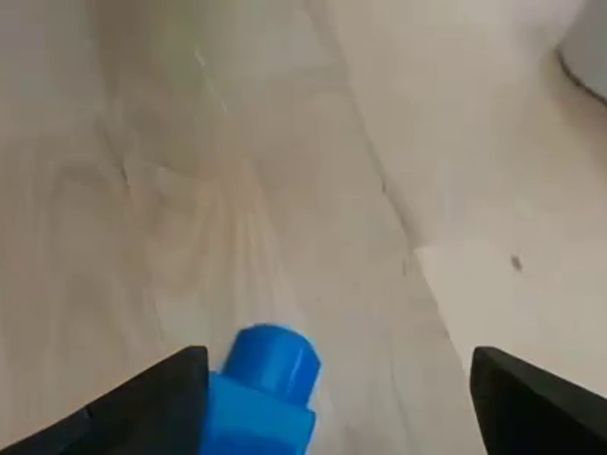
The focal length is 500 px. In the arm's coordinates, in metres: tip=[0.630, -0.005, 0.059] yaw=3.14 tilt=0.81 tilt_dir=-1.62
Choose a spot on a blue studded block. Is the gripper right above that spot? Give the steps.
Blue studded block: at (257, 414)
Where the gripper would land: (316, 410)
Gap right in the image ≈ -0.019 m
Gap up in the image ≈ -0.008 m
Image right, in the arm's axes = (cos(yaw), sin(yaw)) = (cos(3.14), sin(3.14)) = (-1.000, 0.002)
Image up, in the arm's axes = (-sin(yaw), cos(yaw)) = (-0.002, -1.000)
Move = gap right × image right + gap up × image up = -0.019 × (-1.000, 0.002) + (-0.008) × (-0.002, -1.000) = (0.019, 0.008) m
New position = tip + move = (0.630, -0.005) + (0.019, 0.008) = (0.649, 0.003) m
Distance to move = √(0.019² + 0.008²) = 0.021 m
Lined up (within 0.02 m)? 0.021 ≥ 0.02, so no
